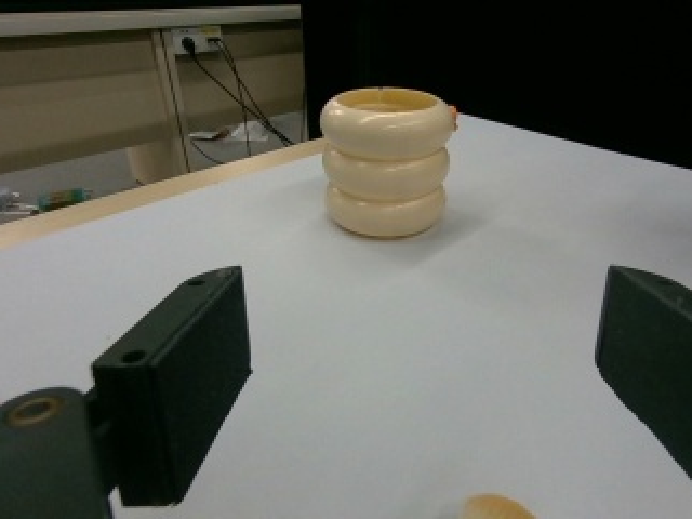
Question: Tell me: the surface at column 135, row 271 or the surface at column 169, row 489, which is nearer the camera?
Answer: The surface at column 169, row 489, by the look of it.

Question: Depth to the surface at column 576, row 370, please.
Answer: Around 0.251m.

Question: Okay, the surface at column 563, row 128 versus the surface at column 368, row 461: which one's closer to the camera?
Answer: The surface at column 368, row 461, I think.

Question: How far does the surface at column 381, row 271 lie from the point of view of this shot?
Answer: Looks like 0.341m.

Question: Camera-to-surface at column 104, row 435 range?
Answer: About 0.066m.

